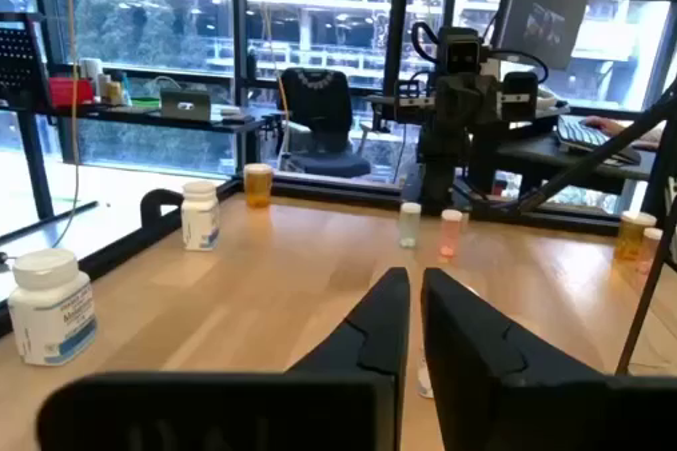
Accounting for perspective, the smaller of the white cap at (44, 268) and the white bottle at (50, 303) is the white cap.
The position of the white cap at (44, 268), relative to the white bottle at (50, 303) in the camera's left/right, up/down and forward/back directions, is 0.2 cm to the left, 2.7 cm up and 0.3 cm back.
